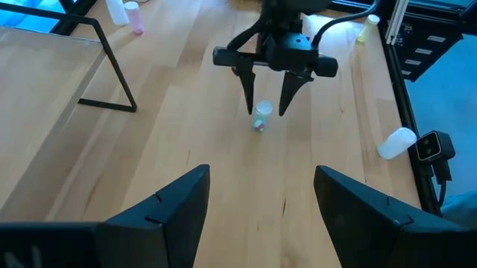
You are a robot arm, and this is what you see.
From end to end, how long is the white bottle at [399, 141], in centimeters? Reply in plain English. The physical length of the white bottle at [399, 141] comes to roughly 6.6 cm.
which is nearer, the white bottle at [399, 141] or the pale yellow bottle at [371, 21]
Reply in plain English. The nearer to the camera, of the white bottle at [399, 141] and the pale yellow bottle at [371, 21], is the white bottle.
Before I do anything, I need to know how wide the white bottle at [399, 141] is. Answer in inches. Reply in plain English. The real width of the white bottle at [399, 141] is roughly 1.3 in.
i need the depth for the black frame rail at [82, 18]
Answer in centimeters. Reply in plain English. The range from the camera to the black frame rail at [82, 18] is 27.8 cm.
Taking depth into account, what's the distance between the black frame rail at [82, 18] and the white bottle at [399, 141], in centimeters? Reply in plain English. In the real scene, the black frame rail at [82, 18] and the white bottle at [399, 141] are separated by 48.7 cm, point to point.
